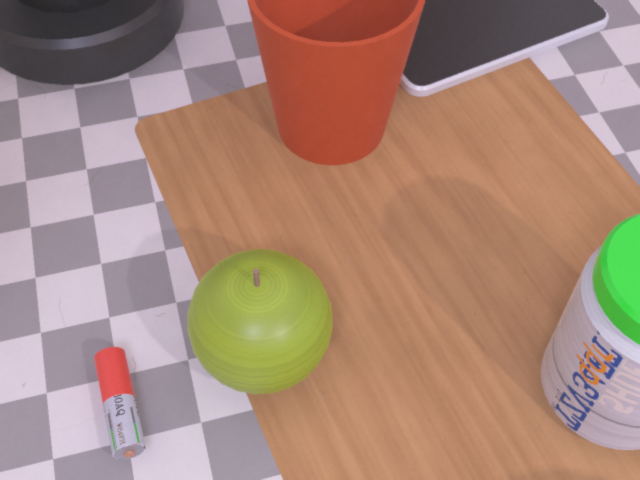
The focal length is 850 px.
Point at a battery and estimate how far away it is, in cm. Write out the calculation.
Pixel: (119, 403)
Opposite edges: (109, 347), (130, 457)
Size in the image = sqrt((130 - 109)**2 + (457 - 347)**2) = 112 px
True size ~ 5.2 cm
Distance from the camera = focal length * true size / size in the image = 850 * 5.2 / 112 = 39.5 cm
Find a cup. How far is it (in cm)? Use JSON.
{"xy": [333, 78], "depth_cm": 40.9}
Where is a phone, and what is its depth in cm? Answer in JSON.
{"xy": [490, 37], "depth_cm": 52.8}
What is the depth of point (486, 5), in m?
0.546
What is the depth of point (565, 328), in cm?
35.6
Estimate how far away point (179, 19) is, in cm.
53.3
